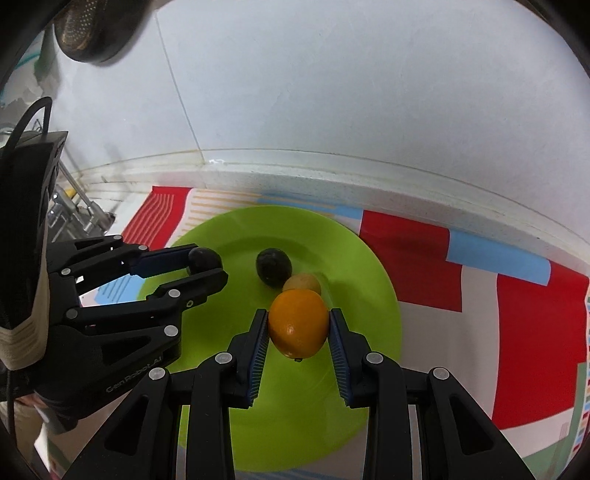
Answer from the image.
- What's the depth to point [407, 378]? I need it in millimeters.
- It's about 65 mm away.
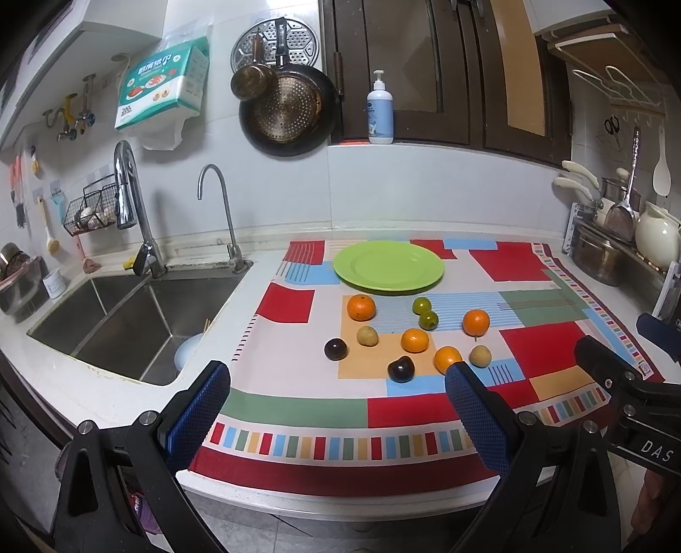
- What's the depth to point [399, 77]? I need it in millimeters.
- It's about 489 mm away.
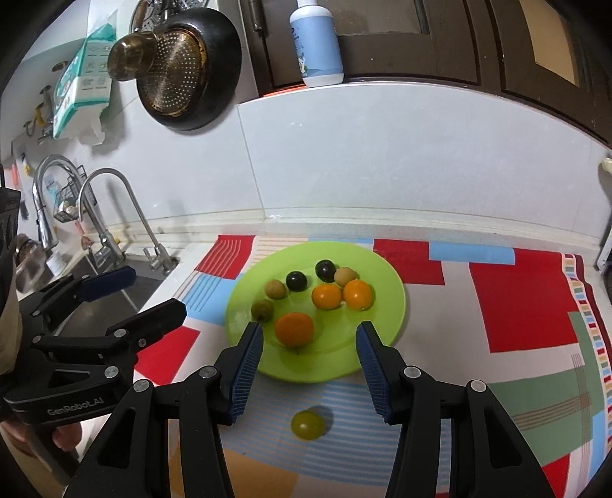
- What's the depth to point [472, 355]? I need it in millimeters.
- It's about 195 mm away.
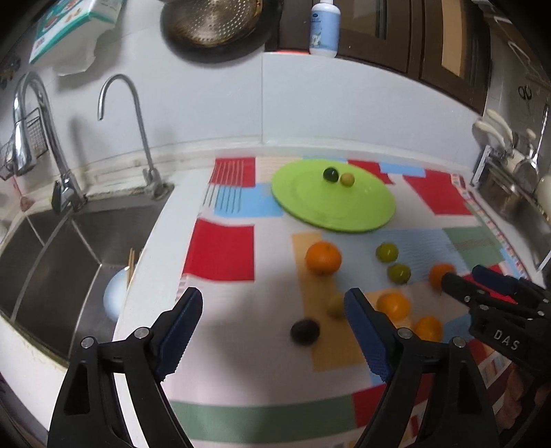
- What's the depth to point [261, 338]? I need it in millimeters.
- It's about 185 mm away.
